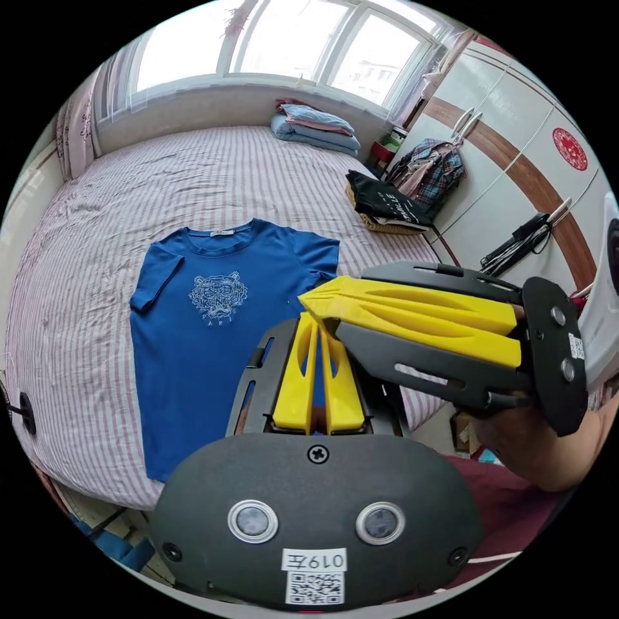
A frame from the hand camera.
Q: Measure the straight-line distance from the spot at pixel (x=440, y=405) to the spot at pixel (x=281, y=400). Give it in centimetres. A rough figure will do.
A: About 84 cm.
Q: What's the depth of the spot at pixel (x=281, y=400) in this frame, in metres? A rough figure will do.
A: About 0.07 m.
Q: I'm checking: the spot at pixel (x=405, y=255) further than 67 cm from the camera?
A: Yes.
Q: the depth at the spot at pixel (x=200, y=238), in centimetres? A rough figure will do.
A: About 58 cm.
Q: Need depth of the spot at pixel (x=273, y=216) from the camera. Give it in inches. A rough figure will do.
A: About 28 in.
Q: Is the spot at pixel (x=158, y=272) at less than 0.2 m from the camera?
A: No.
